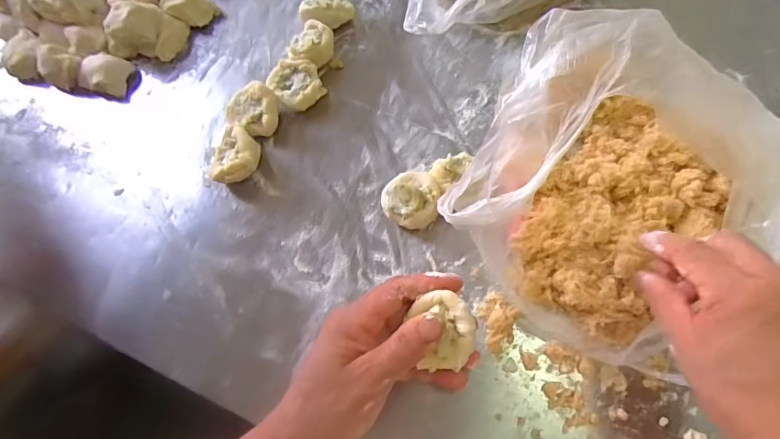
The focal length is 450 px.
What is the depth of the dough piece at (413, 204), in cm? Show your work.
Edge pixels: (409, 170), (409, 230)
Real size ≈ 5.3 cm
Size in the image = 230 − 170 = 60 px
Distance from the camera = focal length × real size / size in the image = 450 × 5.3 / 60 = 39.8 cm
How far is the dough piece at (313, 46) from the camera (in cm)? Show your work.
Edge pixels: (291, 38), (334, 55)
Real size ≈ 4.6 cm
Size in the image = √((334 − 291)² + (55 − 38)²) = 46 px
Distance from the camera = focal length × real size / size in the image = 450 × 4.6 / 46 = 45.0 cm
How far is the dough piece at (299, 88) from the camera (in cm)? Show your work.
Edge pixels: (278, 61), (314, 104)
Real size ≈ 5.5 cm
Size in the image = √((314 − 278)² + (104 − 61)²) = 56 px
Distance from the camera = focal length × real size / size in the image = 450 × 5.5 / 56 = 44.2 cm
